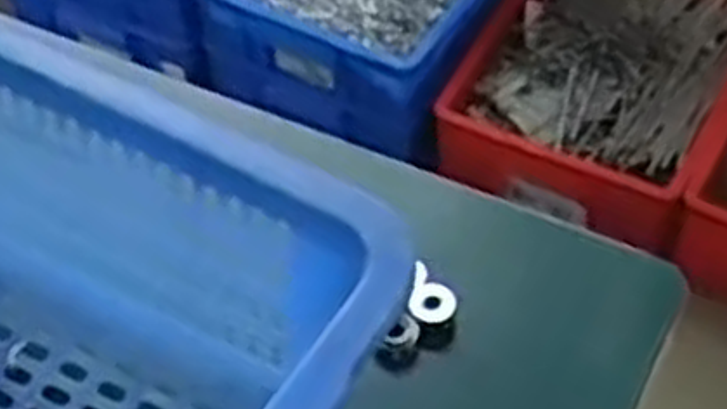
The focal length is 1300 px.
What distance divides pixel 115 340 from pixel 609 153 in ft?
3.287

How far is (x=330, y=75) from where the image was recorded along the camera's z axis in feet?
5.277

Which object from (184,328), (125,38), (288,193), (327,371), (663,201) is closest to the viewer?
(327,371)

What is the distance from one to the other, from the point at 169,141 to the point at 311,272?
0.071 metres

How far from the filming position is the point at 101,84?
499 millimetres

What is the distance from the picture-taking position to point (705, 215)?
4.589ft

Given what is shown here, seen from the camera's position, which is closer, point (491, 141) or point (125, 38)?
point (491, 141)

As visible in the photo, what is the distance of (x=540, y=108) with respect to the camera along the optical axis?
153.2cm

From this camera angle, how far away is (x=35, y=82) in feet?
1.668

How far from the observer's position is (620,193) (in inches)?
55.69

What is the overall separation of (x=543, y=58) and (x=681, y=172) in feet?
0.775

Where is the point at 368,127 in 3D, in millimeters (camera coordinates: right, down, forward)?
(7, -97, 1630)

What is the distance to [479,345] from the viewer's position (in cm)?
56.1

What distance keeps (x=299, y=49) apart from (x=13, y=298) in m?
1.055

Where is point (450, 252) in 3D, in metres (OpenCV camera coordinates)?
(0.038, 0.021, 0.573)

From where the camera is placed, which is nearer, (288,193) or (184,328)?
(288,193)

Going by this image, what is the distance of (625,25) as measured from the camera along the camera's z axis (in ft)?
5.315

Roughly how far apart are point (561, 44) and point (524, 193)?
7.69 inches

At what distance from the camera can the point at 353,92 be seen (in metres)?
1.609

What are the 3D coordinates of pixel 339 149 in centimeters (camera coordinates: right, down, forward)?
(-1.1, -2.6, 61.6)

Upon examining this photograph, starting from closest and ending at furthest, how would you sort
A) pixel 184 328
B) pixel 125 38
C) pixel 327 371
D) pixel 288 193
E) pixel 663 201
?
pixel 327 371 → pixel 288 193 → pixel 184 328 → pixel 663 201 → pixel 125 38

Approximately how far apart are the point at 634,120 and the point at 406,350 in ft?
3.322

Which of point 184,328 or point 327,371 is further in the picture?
point 184,328
